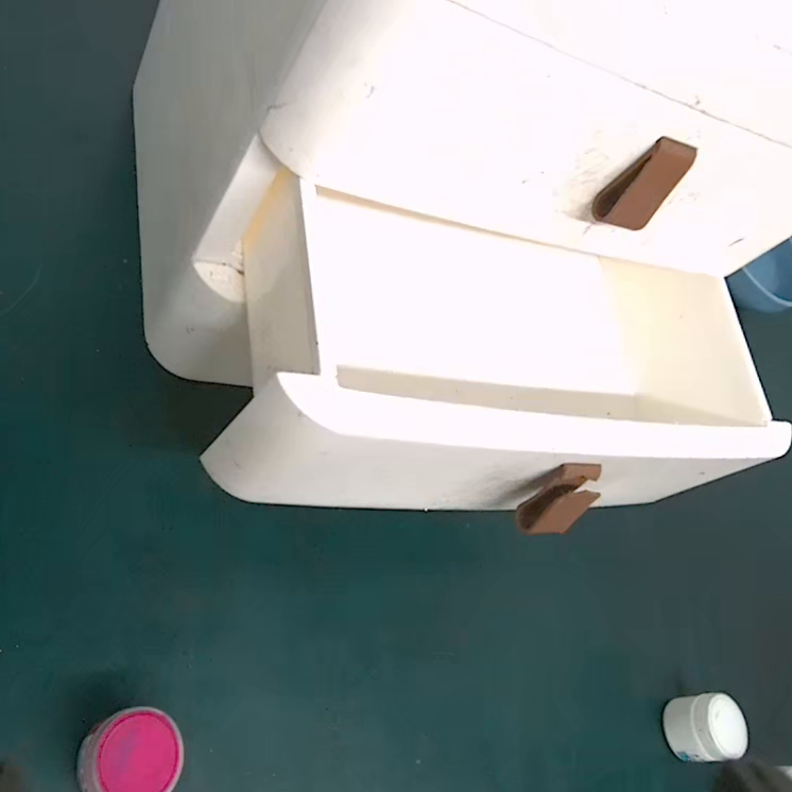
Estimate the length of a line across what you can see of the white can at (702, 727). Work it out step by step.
True span ~ 4.6 cm
Edge pixels: (665, 733), (744, 722)
Apparent span = sqrt((744 - 665)**2 + (733 - 722)**2) = 80 px
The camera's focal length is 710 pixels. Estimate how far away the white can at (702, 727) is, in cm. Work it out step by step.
Distance from the camera = focal length * true span / apparent span = 710 * 4.6 / 80 = 40.8 cm
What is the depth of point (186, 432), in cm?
34.7
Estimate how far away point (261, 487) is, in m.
0.242
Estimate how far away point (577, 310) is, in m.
0.365
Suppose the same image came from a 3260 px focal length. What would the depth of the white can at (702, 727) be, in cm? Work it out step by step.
Distance from the camera = focal length * true span / apparent span = 3260 * 4.6 / 80 = 187.4 cm
